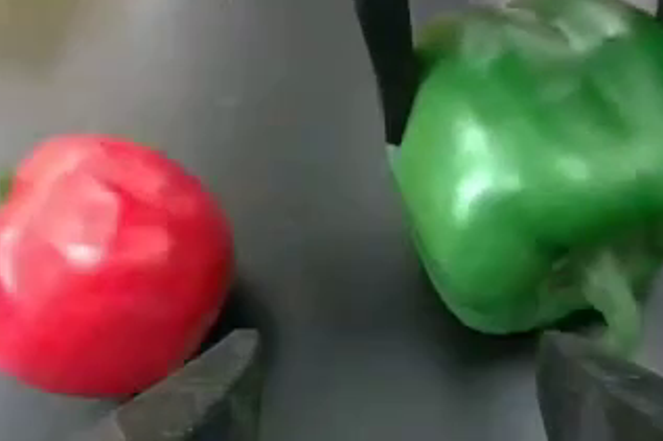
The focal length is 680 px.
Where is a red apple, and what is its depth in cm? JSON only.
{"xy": [97, 266], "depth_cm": 15.5}
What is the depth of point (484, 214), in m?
0.14
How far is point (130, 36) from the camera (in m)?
0.28
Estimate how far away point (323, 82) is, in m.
0.25
